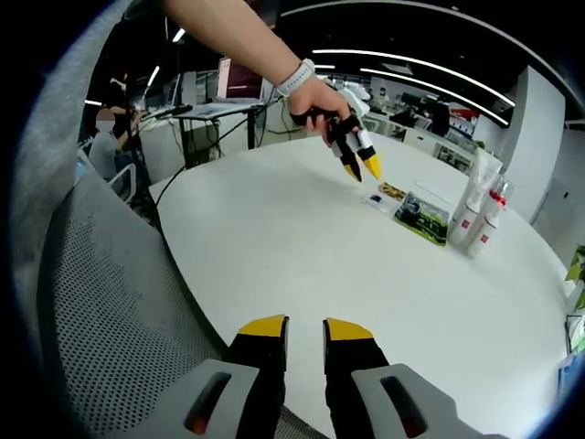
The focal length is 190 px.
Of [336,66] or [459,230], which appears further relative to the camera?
[336,66]

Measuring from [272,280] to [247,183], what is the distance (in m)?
0.240

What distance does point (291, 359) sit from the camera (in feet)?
0.481

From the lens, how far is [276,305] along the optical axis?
0.190 meters

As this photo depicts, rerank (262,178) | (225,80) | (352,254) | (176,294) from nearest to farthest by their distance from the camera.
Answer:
(176,294), (352,254), (262,178), (225,80)

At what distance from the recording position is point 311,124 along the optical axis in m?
0.297

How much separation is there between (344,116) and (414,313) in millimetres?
312

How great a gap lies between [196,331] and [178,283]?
7.1cm

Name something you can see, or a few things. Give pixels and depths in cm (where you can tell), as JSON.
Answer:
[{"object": "grey mesh chair", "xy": [110, 302]}, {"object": "seated person", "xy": [108, 142]}, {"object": "sachets", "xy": [377, 197], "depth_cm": 38.3}, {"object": "green packet", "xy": [420, 218], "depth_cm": 33.3}]

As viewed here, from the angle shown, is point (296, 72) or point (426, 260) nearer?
point (296, 72)

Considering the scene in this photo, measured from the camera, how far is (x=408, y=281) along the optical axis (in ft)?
0.735

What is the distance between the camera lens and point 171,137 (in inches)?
48.63

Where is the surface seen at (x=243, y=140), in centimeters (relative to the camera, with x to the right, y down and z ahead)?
(-66.0, -95.4, 185.0)

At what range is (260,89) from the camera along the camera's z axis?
562 millimetres

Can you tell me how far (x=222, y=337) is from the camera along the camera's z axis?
154mm

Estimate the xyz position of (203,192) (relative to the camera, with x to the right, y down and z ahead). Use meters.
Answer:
(-0.203, -0.073, 0.343)

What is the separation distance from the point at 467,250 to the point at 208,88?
6.081 m

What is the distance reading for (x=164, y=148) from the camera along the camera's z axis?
4.029ft
